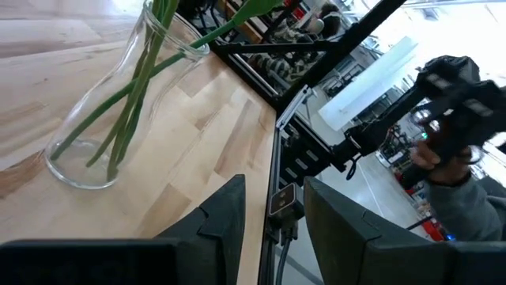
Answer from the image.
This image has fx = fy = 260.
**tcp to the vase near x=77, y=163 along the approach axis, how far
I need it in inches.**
3 in

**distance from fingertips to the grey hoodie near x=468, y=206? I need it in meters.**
0.44 m

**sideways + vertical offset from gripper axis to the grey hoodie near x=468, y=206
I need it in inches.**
right 13 in, then down 7 in

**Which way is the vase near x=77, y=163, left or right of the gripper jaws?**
left

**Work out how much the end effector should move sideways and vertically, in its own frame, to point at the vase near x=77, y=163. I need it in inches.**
left 6 in, then down 1 in

